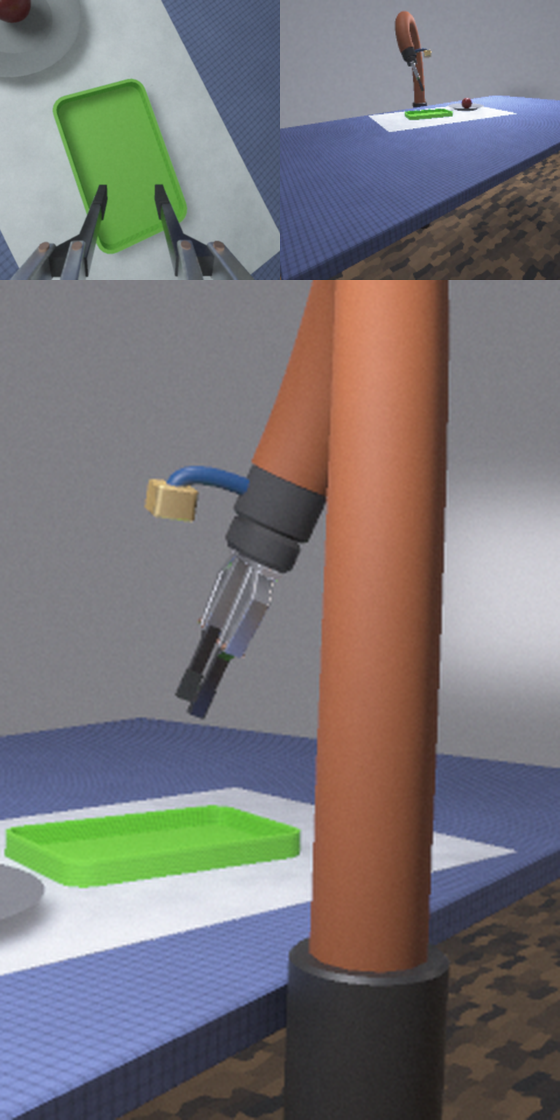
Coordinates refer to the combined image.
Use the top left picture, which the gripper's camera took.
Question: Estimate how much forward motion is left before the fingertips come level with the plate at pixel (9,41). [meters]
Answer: Approximately 0.146 m.

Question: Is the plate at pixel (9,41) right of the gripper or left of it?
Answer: Left!

